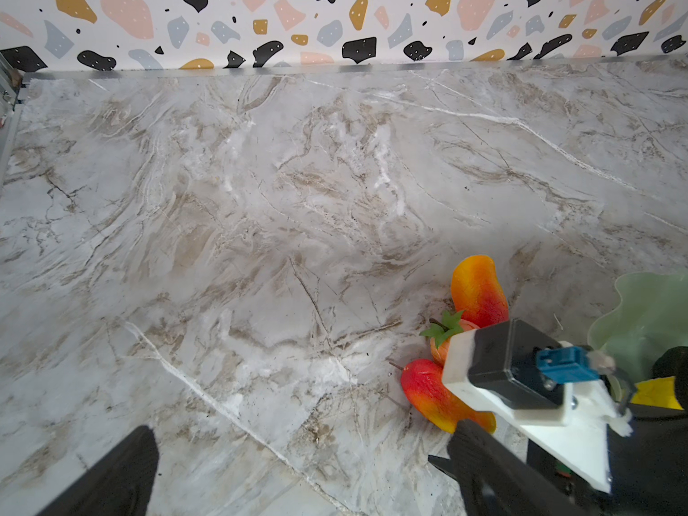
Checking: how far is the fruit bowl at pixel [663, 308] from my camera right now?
356 millimeters
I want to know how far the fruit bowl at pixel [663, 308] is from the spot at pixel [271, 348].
402 millimeters
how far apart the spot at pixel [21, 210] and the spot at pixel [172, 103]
220 millimeters
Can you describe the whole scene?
A grey and white marble-look surface with brown veins fills most of the view, backed by a white strip with colourful terrazzo-style spots. Toward the lower right, red and yellow mango-like objects and a small reddish one with a green leafy top sit partly behind a white and black device with a blue part. A pale green, wavy-edged bowl is at the right edge, and dark blurry gripper fingers show along the bottom.
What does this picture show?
It shows a marble-patterned surface with a few red, yellow and orange fruit-like objects near a white and black robotic device, and a pale green bowl at the right edge.
